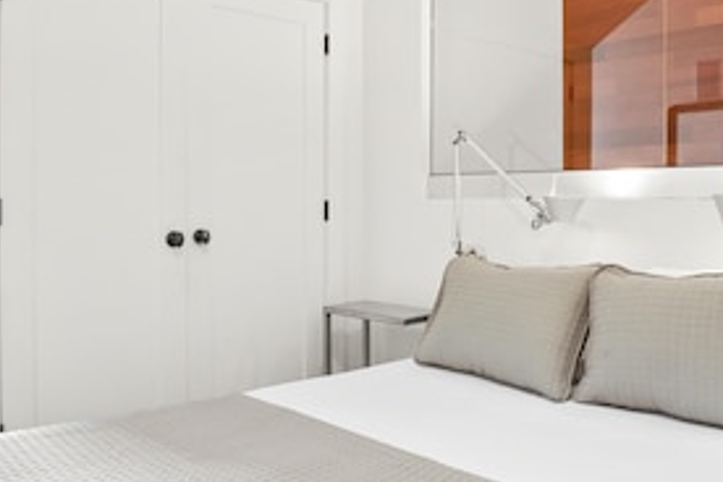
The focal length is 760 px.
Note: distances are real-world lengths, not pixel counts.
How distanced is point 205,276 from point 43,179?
2.56ft

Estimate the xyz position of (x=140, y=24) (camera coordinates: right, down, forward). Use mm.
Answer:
(-873, -865, 3052)

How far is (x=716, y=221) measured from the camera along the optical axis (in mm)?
2460

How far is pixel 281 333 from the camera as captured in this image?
358cm

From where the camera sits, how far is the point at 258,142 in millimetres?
3434

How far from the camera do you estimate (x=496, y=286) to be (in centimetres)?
252

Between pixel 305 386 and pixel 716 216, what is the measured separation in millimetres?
1445

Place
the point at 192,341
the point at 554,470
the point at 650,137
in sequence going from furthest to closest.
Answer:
1. the point at 192,341
2. the point at 650,137
3. the point at 554,470

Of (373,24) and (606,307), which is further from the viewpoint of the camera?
(373,24)

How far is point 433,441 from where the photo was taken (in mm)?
1895

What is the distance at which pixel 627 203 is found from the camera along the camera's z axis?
2710mm

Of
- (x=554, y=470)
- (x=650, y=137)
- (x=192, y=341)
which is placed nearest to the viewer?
(x=554, y=470)

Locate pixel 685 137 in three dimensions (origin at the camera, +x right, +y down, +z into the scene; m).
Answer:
(1.13, -0.36, 2.58)

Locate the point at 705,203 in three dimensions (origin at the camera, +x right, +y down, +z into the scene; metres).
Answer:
(1.15, -0.13, 2.49)

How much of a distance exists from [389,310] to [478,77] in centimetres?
110

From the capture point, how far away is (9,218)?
9.09ft

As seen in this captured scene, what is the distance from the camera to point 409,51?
351cm

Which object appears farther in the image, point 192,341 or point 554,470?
point 192,341

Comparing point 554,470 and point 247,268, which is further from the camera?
point 247,268

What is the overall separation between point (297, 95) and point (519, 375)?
1.82m

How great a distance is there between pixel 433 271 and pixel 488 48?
101cm

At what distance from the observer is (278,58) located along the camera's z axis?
348cm

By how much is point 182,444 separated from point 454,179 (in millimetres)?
1849
